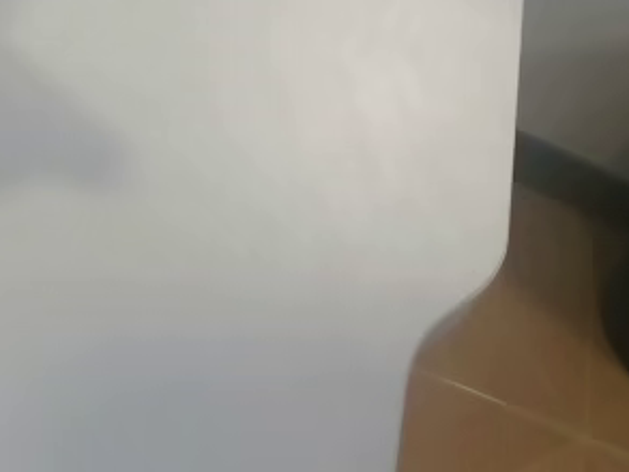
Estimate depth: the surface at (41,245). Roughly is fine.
It's 31 cm away.
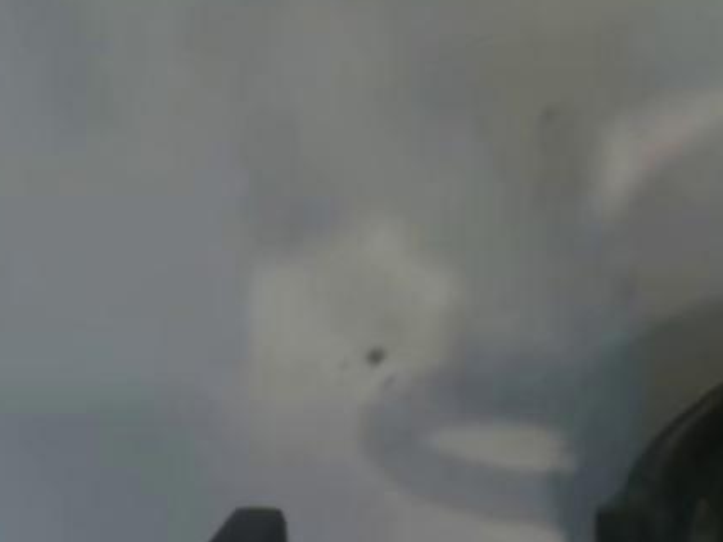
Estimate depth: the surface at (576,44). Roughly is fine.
It's 15 cm away.
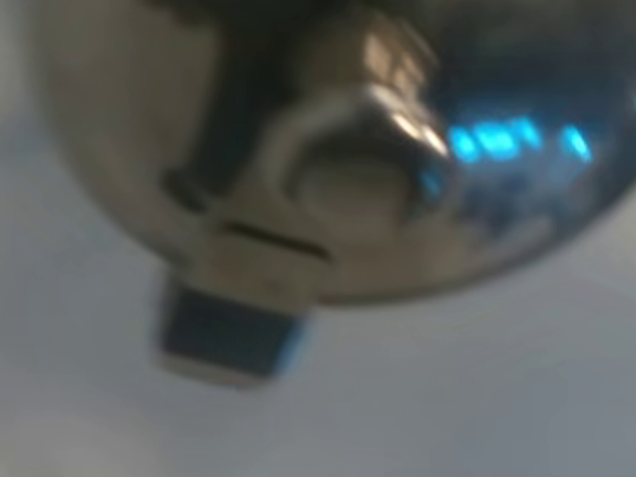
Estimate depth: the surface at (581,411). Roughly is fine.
It's 29 cm away.
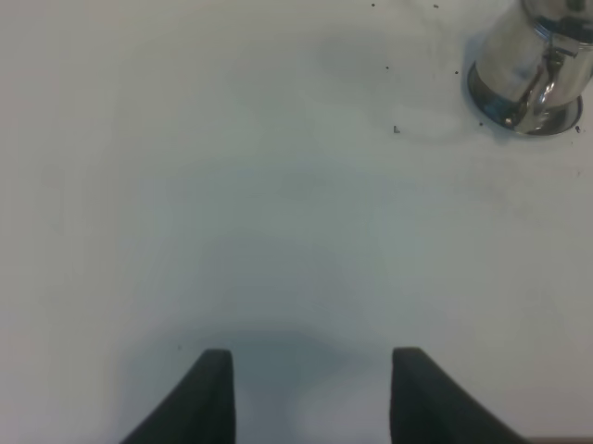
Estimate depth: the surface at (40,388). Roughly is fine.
It's 33 cm away.
